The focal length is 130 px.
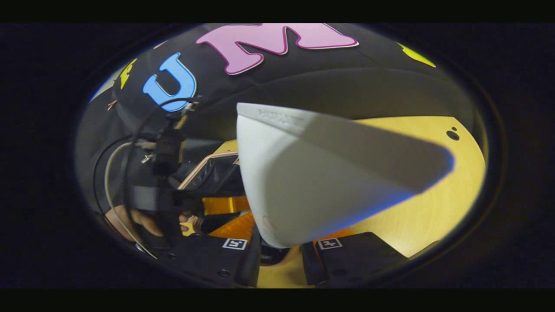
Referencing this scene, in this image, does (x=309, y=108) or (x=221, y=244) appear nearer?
(x=221, y=244)

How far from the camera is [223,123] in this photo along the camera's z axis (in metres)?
0.531

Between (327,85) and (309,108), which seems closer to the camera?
(327,85)

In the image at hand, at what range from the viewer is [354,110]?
0.311 m

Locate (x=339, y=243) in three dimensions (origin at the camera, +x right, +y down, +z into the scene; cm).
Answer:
(4.1, 5.8, 6.3)

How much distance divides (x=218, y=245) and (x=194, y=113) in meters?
0.595

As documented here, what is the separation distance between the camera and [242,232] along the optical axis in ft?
0.295

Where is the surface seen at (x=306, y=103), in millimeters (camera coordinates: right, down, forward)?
(86, -216, 346)

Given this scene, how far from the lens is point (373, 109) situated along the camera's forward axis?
0.270m

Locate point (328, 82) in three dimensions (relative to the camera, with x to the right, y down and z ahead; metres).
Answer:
(0.132, -0.250, 0.253)

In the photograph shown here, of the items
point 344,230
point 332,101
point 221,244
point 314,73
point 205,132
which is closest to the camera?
point 221,244

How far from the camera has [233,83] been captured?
31.9 cm

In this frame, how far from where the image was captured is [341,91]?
265 mm

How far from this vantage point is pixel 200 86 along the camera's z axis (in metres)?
0.334

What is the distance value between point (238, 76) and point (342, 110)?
340 millimetres

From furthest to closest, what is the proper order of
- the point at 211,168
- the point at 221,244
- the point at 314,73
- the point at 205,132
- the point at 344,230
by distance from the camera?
the point at 205,132, the point at 211,168, the point at 314,73, the point at 344,230, the point at 221,244

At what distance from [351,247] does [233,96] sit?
50.5 centimetres

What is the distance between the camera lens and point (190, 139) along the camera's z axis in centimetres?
55.9

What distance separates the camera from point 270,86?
30.9 centimetres

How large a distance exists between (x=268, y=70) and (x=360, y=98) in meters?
0.271

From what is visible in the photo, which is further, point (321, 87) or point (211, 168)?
point (211, 168)

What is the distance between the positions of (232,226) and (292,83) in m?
0.379
